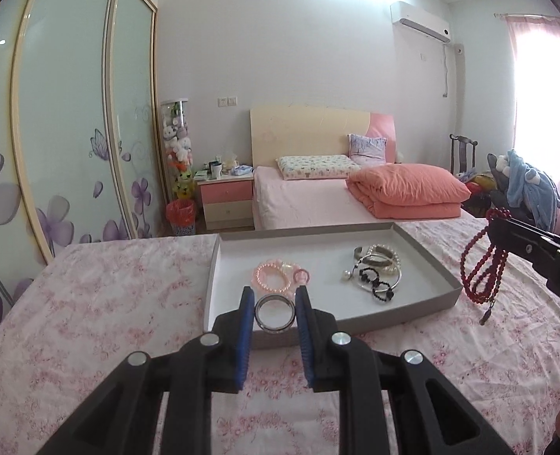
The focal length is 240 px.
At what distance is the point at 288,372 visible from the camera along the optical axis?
0.662 feet

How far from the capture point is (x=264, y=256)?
384 millimetres

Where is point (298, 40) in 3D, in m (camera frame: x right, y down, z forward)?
(0.188, -1.765, 1.762)

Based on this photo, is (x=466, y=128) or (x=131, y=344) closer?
(x=131, y=344)

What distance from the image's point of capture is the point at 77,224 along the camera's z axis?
0.85 metres

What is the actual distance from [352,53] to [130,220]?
247.2 centimetres

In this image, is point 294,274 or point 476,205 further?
point 476,205

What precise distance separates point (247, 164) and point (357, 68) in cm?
151.2

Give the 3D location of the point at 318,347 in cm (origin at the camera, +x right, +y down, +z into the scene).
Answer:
(1.3, 4.0, 7.4)

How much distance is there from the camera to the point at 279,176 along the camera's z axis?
6.258 feet

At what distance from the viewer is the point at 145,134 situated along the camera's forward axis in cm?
166.0

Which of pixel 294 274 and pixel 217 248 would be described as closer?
pixel 294 274

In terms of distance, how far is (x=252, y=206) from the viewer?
2.01 metres

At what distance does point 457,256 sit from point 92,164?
1.55m

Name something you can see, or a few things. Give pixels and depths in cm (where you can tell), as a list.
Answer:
- red mesh wastebasket [180,215]
- folded coral quilt [409,191]: 114.5 cm
- pink-and-cream nightstand [227,203]: 197.9 cm
- pink-sheeted bed [304,203]: 141.7 cm

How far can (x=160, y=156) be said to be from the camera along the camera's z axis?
201.9cm

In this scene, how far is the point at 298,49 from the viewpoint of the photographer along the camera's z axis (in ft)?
5.91

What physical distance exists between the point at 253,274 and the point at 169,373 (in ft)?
0.86
